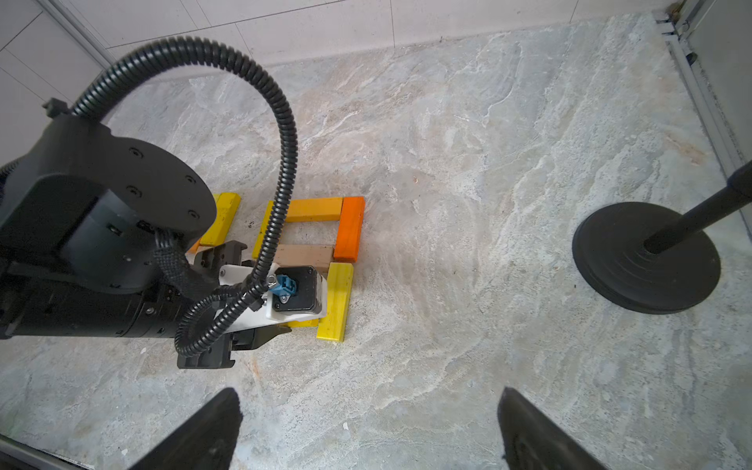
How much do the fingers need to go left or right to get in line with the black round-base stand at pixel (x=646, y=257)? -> 11.0 inches to the right
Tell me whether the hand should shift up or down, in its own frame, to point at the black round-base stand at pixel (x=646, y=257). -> down
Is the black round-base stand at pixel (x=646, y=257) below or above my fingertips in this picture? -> above
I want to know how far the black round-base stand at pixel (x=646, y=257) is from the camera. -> 10.4 inches
